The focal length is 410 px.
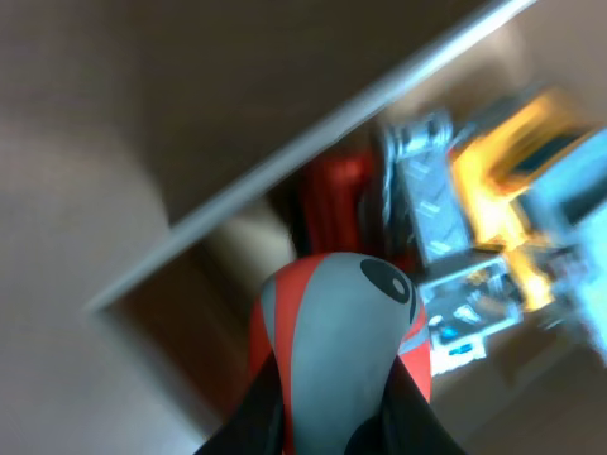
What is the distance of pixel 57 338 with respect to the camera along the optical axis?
0.597ft

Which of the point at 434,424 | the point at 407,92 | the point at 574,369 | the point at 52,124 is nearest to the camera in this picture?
the point at 434,424

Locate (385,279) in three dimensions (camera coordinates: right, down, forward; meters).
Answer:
(0.017, 0.011, 0.086)

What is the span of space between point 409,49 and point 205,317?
156mm

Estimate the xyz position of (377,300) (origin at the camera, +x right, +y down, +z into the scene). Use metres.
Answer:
(0.015, 0.014, 0.080)

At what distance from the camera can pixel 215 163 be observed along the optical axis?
0.594ft

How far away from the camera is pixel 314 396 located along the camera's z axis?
69mm

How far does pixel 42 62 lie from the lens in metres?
0.165

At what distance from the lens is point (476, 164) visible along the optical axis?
0.146 metres

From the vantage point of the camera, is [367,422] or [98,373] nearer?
[367,422]

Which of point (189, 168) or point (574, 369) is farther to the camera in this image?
point (574, 369)

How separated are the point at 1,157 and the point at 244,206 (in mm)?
97

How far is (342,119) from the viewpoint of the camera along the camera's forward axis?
0.616 ft

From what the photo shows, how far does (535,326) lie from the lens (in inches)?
8.73

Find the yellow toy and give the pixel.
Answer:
(514,177)

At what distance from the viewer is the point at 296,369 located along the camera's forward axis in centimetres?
7.1

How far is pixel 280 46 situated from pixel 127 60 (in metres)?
0.063

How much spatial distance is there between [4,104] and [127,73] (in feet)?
0.155
